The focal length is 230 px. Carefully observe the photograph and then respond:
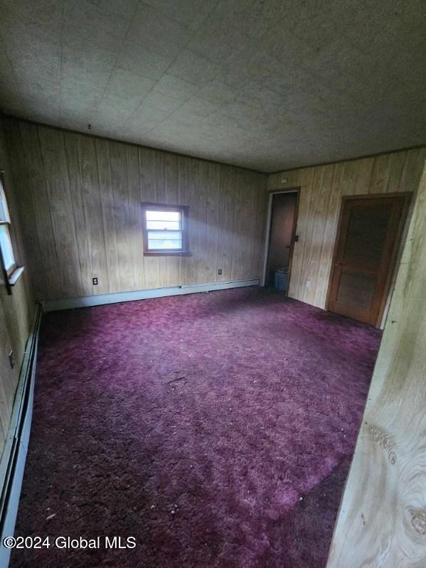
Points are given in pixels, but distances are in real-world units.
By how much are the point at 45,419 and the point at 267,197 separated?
5.08 metres

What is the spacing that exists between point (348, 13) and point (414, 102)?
49.6 inches

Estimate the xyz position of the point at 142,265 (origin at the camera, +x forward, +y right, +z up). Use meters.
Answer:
(4.03, -1.23, 0.32)

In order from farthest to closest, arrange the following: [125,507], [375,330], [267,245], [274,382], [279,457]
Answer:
[267,245] → [375,330] → [274,382] → [279,457] → [125,507]

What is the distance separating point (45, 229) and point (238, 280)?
3.60 m

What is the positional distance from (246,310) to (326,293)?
145 centimetres

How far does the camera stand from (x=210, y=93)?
6.78 ft

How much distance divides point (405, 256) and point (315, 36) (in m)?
1.70

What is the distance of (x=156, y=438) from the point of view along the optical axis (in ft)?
5.08

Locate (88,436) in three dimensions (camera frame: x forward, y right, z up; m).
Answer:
(1.54, -0.83, -1.02)

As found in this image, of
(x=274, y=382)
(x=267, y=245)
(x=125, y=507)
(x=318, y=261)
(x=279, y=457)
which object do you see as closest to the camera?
(x=125, y=507)

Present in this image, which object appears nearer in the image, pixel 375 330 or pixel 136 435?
pixel 136 435

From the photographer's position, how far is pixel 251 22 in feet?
4.34

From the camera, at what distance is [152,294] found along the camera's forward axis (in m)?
4.25

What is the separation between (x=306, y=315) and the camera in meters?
3.84

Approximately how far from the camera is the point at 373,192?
10.9 feet

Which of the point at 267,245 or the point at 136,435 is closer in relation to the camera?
the point at 136,435

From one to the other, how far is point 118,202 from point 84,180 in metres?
0.51

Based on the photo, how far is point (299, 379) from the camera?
2229mm

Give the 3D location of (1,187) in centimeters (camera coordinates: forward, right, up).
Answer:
(234, -214, 98)

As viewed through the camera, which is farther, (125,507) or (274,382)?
(274,382)

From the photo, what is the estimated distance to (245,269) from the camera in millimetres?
5250

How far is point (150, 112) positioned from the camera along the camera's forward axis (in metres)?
2.51
